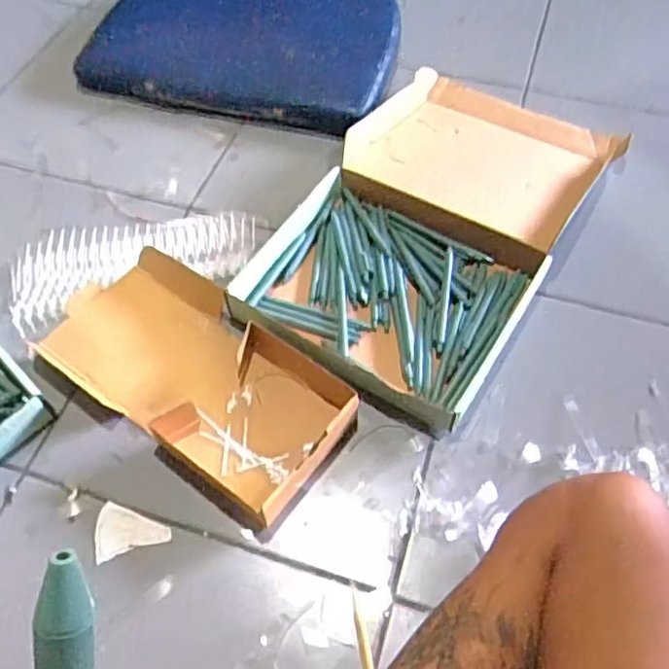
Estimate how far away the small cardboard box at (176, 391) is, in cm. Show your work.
Opposite edges: (79, 294), (309, 483)
True size ~ 33.8 cm
Size in pixels = sqrt((309 - 79)**2 + (483 - 294)**2) = 298 px
Focal length ~ 640 px
Depth = focal length * true size / size in pixels = 640 * 33.8 / 298 = 72.6 cm
